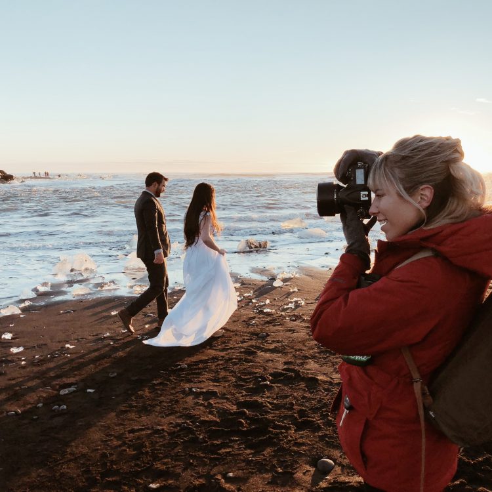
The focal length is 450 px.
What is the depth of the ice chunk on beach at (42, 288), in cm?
837.5
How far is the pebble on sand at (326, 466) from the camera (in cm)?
321.7
